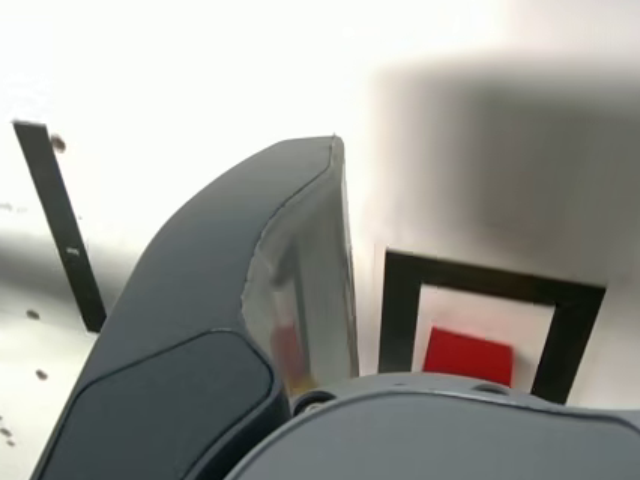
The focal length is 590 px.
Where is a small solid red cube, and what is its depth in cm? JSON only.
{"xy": [458, 354], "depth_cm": 28.9}
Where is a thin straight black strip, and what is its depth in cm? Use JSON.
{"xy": [32, 134], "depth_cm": 29.2}
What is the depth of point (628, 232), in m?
0.235
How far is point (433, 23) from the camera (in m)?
0.210
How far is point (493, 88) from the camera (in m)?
0.217
